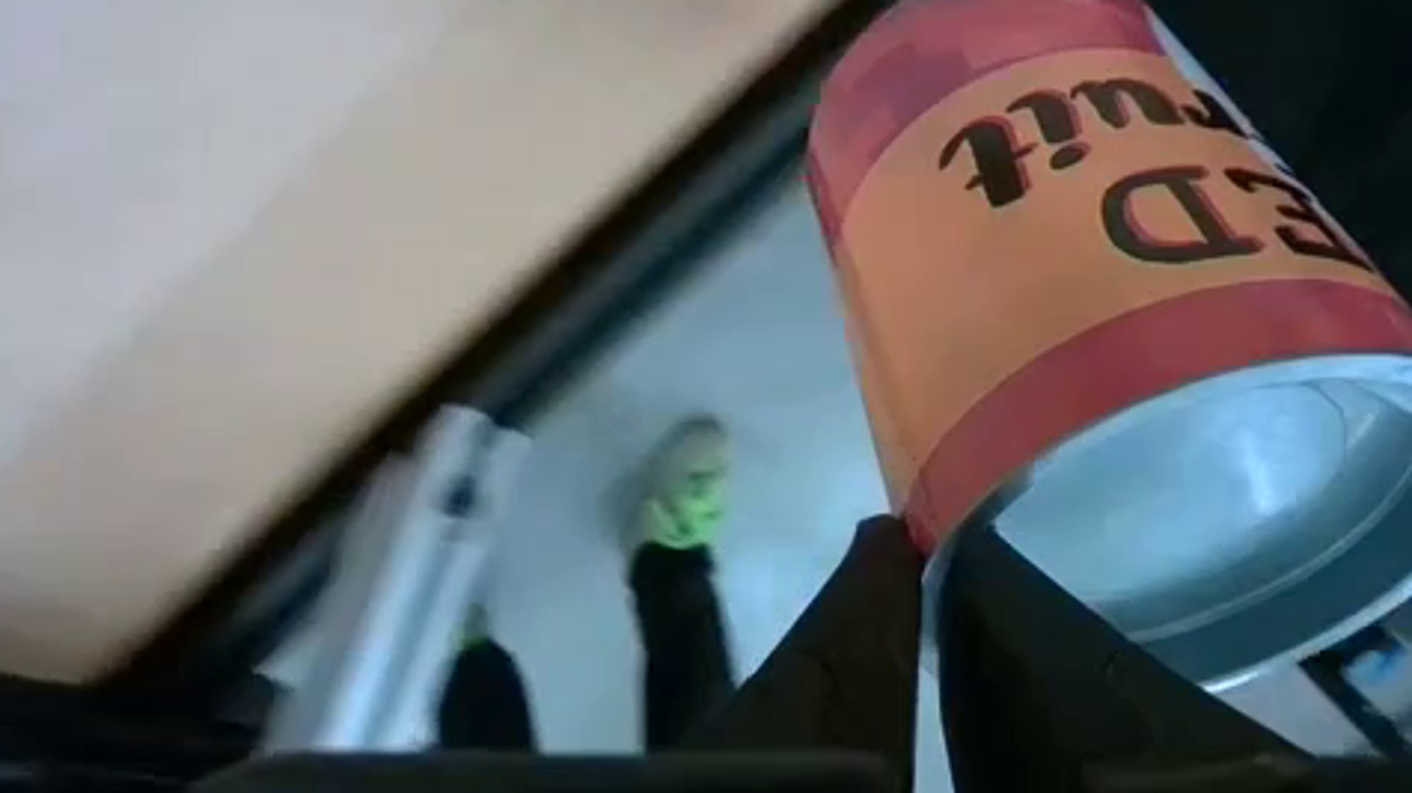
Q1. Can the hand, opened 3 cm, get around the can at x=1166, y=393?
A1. No.

